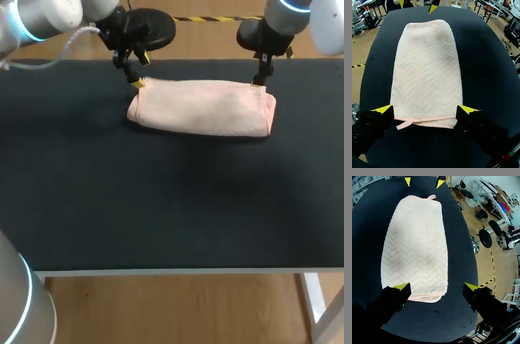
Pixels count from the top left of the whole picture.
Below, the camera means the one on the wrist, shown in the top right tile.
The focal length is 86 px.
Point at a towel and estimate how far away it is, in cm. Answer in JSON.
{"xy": [427, 70], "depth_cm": 21.7}
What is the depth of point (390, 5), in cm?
130.4
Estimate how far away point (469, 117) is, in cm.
6.7
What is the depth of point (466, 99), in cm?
20.6
